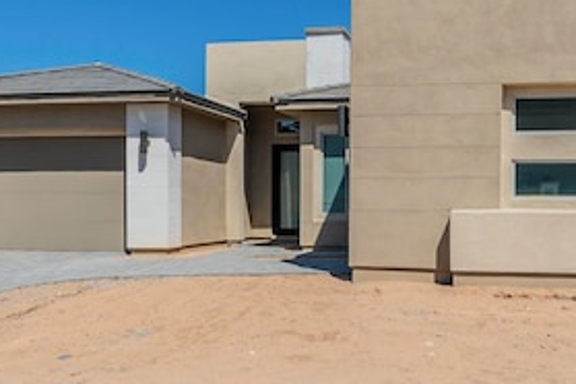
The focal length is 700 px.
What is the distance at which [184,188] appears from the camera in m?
16.8

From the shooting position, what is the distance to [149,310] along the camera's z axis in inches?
405

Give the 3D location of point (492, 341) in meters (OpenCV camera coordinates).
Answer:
(2.47, 1.80, 8.24)

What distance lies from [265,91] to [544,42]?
11.6 metres

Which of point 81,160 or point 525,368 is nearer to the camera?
point 525,368

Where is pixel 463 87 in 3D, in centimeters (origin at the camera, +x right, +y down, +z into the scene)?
(287, -170, 1122)

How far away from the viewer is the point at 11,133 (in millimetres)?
17013

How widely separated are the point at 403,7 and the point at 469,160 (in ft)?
9.07

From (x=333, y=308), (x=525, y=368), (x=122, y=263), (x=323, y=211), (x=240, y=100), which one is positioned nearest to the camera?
(x=525, y=368)

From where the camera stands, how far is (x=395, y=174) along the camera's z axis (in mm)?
11630

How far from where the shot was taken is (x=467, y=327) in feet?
29.1

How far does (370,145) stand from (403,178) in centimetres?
79

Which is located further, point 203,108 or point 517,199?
point 203,108

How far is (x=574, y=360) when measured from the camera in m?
7.43

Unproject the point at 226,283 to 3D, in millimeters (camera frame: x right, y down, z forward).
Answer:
(-993, 1523, 11837)

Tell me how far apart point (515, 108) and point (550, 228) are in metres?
2.13

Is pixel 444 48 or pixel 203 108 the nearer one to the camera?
pixel 444 48

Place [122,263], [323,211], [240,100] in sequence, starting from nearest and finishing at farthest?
[122,263] → [323,211] → [240,100]

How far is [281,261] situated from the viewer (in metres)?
14.8

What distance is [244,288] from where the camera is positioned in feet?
37.7

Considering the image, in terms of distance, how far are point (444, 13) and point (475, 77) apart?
3.88 feet

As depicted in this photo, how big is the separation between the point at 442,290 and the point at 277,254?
5911 millimetres

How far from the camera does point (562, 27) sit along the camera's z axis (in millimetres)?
10763
